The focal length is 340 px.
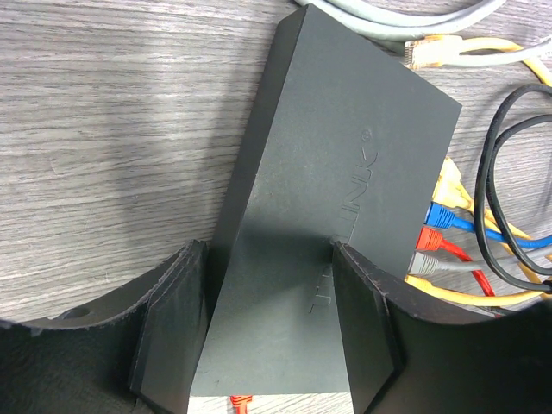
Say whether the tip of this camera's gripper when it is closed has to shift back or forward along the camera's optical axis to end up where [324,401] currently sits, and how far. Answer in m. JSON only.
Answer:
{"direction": "forward", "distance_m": 0.069}

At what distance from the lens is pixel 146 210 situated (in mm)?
140

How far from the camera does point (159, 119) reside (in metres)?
0.134

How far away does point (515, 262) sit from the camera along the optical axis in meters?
0.273

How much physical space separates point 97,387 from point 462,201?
0.670 feet

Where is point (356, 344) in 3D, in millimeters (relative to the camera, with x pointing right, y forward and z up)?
(24, 103, -42)

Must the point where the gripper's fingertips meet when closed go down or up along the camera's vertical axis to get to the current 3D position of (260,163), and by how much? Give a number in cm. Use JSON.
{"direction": "up", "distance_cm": 3.5}

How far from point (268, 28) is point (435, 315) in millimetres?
129

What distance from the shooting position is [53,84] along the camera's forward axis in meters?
0.116

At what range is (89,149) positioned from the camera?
0.413 feet

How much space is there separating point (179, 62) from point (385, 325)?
0.389ft

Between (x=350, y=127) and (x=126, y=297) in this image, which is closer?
(x=126, y=297)

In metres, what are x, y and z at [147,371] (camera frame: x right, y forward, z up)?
(-0.030, 0.077, -0.037)

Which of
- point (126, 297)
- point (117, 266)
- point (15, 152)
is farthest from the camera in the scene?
point (117, 266)

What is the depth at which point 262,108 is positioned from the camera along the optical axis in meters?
0.138

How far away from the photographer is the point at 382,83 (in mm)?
144

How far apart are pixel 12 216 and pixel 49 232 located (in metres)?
0.013

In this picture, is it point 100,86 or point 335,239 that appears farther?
point 335,239

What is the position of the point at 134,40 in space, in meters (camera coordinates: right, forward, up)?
(-0.052, 0.124, 0.062)

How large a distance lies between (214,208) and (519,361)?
12.8cm

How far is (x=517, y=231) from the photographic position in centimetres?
24.2

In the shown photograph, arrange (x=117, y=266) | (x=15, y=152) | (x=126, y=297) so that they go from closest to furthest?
(x=126, y=297) < (x=15, y=152) < (x=117, y=266)

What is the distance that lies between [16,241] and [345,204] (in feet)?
0.422

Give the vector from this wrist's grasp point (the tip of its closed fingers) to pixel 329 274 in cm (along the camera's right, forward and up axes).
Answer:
(2.7, 0.4, -1.1)

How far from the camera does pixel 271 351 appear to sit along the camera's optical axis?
0.479 ft

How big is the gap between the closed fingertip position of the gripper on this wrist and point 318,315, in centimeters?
3.8
